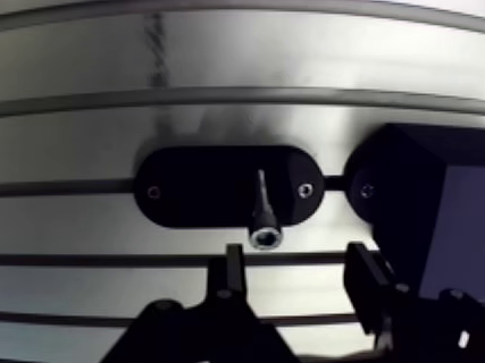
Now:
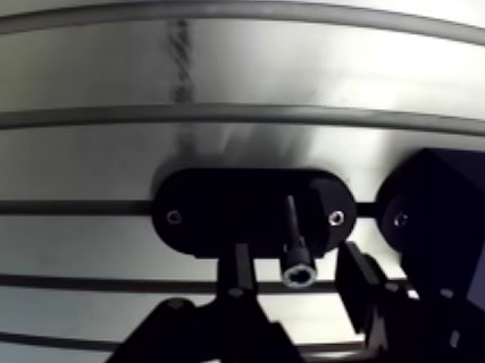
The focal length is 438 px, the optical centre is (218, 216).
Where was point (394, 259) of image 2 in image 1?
[366, 231]
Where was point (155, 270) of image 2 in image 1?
[139, 245]
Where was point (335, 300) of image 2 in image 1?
[311, 271]
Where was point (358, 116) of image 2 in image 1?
[323, 95]
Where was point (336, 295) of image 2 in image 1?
[312, 266]
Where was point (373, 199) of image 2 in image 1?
[340, 172]
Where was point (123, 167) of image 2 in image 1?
[107, 148]
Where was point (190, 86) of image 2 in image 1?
[165, 72]
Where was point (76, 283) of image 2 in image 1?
[67, 260]
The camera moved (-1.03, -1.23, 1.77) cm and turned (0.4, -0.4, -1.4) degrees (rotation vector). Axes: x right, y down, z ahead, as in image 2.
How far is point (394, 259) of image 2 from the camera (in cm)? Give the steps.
In image 1: (366, 231)
Lens distortion: too large to triangulate
Depth by eye ≈ 24.0 cm
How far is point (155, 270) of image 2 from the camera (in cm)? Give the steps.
In image 1: (139, 245)
Lens distortion: small
Corrected for the turn = (139, 245) rotated by (-0.4, 0.4, 1.4) degrees = (141, 246)
Disparity in y = 246 - 270 = -24 px
Pixels from centre = 246 - 216 = 30 px
Depth = (focal length · move down - pixels from centre · move ahead) / disparity = (438 · (-1.23) - 30 · 1.77) / (-24) = (-538.74 - 53.1) / (-24) = -591.84 / (-24) = 24.7 cm
